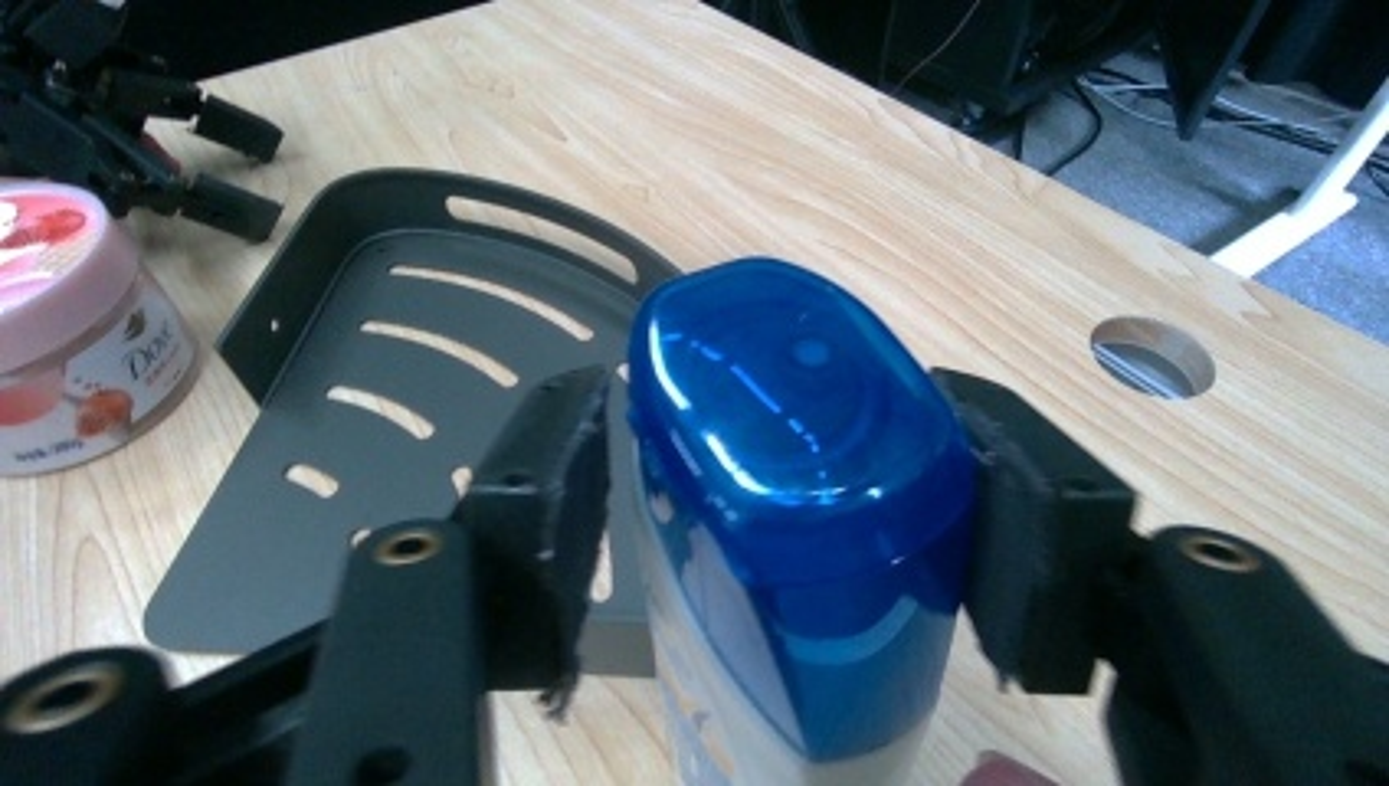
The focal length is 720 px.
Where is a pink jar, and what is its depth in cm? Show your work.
Position in the image: (99, 348)
Edges: (98, 204), (98, 453)
Size in the image = 453 - 204 = 249 px
Real size: about 9.7 cm
Depth = focal length * real size / size in the image = 720 * 9.7 / 249 = 28.0 cm
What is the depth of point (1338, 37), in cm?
155.1
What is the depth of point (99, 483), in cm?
27.5
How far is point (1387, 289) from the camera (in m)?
1.26
